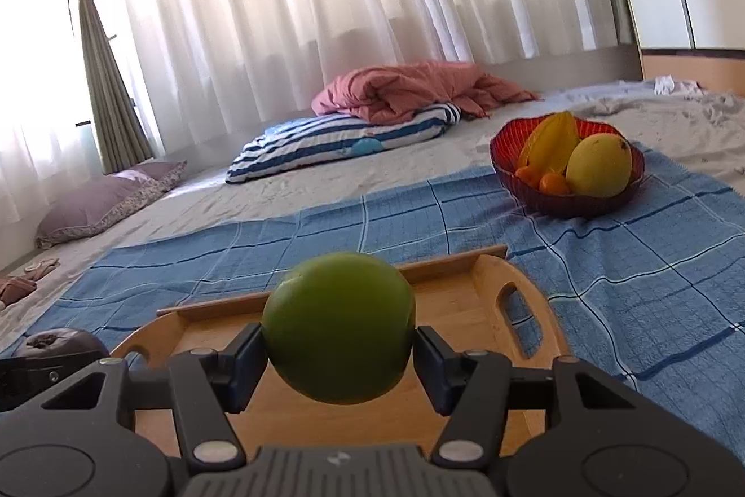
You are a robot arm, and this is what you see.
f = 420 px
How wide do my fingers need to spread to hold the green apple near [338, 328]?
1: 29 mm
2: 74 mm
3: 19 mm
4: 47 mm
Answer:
4
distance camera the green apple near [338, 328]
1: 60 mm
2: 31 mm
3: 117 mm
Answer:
3
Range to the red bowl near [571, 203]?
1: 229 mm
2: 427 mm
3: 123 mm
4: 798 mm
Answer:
2
